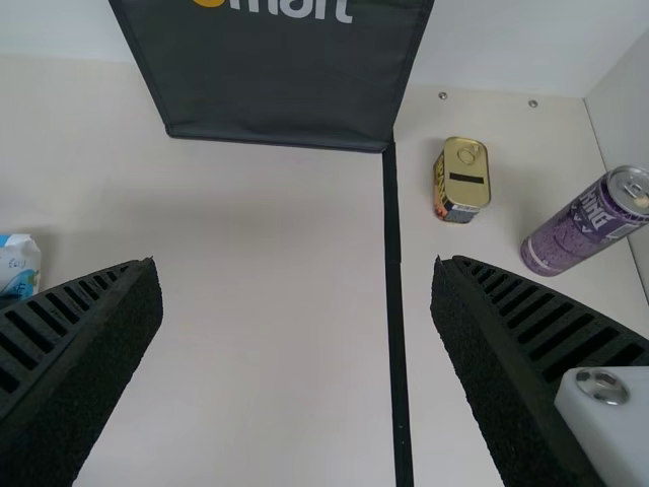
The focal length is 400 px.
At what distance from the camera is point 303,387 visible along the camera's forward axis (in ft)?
1.34

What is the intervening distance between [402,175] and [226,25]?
27.4cm

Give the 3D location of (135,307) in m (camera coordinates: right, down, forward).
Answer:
(-0.047, 0.016, 0.098)

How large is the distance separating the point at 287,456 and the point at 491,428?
1.160 ft

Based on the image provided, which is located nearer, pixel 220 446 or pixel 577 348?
pixel 577 348

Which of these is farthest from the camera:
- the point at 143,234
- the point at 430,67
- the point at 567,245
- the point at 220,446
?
the point at 430,67

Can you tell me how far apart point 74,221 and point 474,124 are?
54.7 cm

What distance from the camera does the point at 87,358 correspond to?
77mm

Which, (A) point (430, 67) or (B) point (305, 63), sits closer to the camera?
(B) point (305, 63)

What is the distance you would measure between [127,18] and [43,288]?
29.6 centimetres

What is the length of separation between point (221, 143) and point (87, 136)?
17.5 cm

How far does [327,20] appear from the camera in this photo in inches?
14.83

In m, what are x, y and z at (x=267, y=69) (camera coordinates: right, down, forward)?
(-0.063, -0.188, 0.429)

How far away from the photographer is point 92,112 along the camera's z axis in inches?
21.13

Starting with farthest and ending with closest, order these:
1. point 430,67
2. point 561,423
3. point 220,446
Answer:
point 430,67 > point 220,446 > point 561,423

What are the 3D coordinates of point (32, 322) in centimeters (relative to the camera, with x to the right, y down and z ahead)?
(-6.0, 1.6, 8.1)

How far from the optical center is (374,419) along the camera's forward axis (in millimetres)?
401

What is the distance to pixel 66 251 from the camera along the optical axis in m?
0.45

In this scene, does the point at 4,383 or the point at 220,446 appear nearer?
the point at 4,383

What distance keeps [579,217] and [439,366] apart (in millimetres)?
208

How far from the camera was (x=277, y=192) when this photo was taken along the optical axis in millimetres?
505

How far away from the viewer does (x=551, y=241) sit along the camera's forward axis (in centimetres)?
43.9

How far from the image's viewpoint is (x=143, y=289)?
103 millimetres
